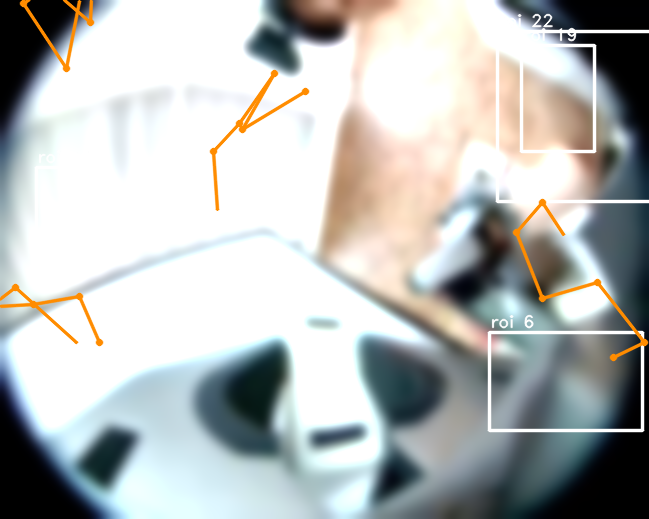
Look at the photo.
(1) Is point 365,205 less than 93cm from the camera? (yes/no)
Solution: No
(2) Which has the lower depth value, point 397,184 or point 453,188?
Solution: point 453,188
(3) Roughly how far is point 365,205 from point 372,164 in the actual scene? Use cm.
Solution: 43
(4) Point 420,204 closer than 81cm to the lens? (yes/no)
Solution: No
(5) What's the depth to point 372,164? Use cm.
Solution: 136
